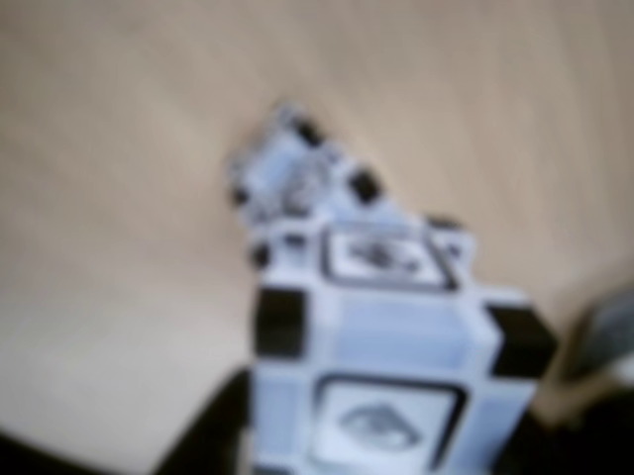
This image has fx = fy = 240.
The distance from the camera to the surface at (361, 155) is 17.0 cm.
